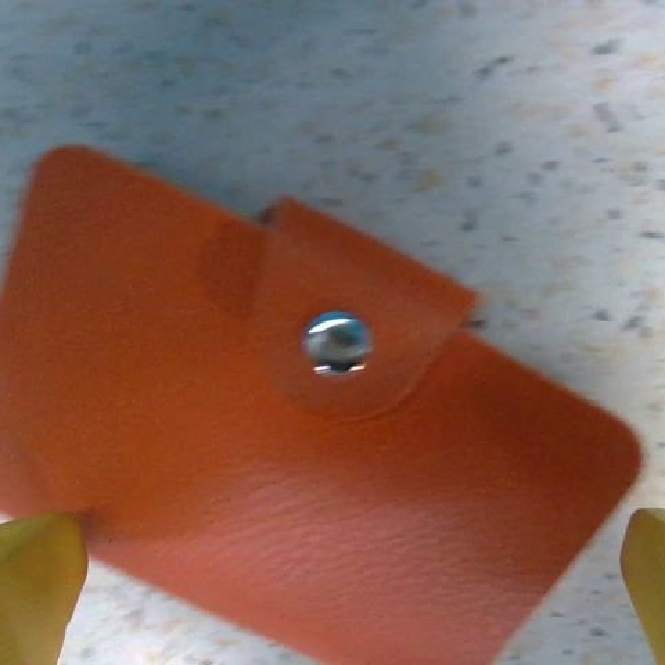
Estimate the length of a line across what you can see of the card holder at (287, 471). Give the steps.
True size ≈ 11.7 cm
Edges: (0, 292), (577, 555)
Apparent size = √((577 − 0)² + (555 − 292)²) = 634 px
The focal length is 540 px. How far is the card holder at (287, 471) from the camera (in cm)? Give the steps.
Depth = focal length × true size ÷ apparent size = 540 × 11.7 ÷ 634 = 10.0 cm
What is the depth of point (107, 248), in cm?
9.2
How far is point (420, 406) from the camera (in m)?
0.095
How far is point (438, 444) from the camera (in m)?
0.096
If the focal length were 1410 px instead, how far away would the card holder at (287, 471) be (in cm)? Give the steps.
Depth = focal length × true size ÷ apparent size = 1410 × 11.7 ÷ 634 = 26.0 cm
